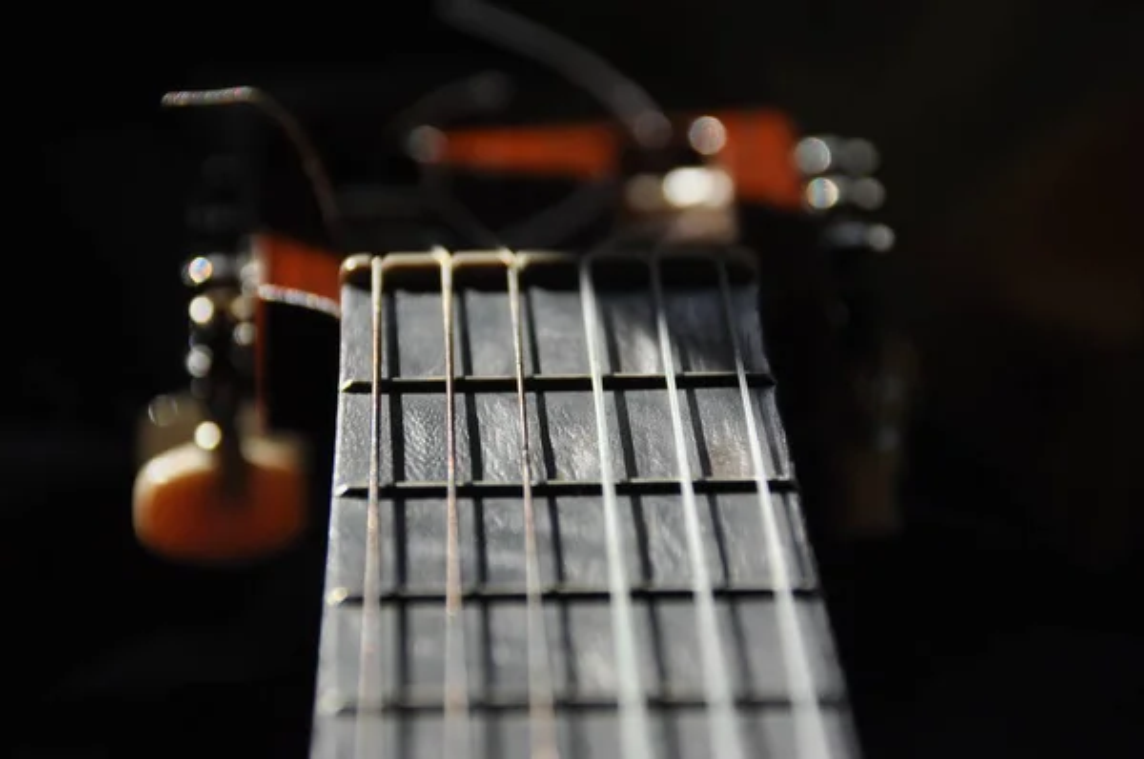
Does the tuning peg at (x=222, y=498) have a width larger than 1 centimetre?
yes
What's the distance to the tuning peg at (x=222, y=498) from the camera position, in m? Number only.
0.273
